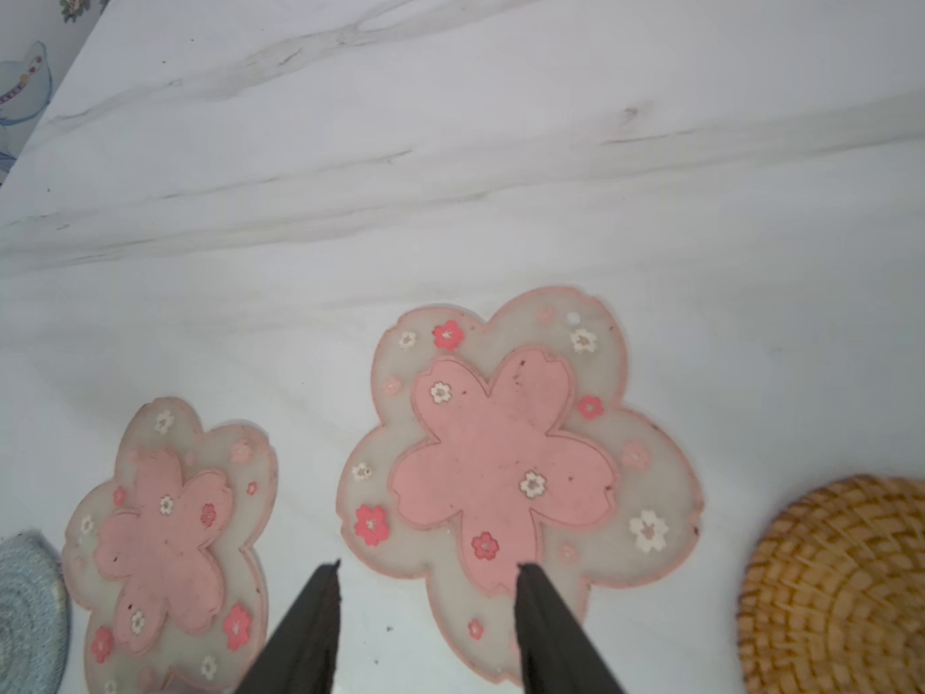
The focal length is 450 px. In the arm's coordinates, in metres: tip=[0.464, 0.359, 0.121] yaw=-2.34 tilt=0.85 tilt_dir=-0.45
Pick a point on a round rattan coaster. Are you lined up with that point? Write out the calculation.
Round rattan coaster: at (910, 598)
Where the gripper would land if lowered vertically: (510, 556)
Gap right in the picture ≈ 0.126 m
Gap up in the picture ≈ -0.006 m
Picture right, in the arm's axes = (cos(yaw), sin(yaw)) = (cos(-2.34), sin(-2.34)) = (-0.696, -0.718)
Picture up, in the arm's axes = (-sin(yaw), cos(yaw)) = (0.718, -0.696)
Move = gap right × picture right + gap up × picture up = 0.126 × (-0.696, -0.718) + (-0.006) × (0.718, -0.696) = (-0.092, -0.086) m
Goal = tip + move = (0.464, 0.359) + (-0.092, -0.086) = (0.372, 0.273) m
Distance to move = √((-0.092)² + (-0.086)²) = 0.126 m
Lined up (within 0.02 m)? 0.126 ≥ 0.02, so no
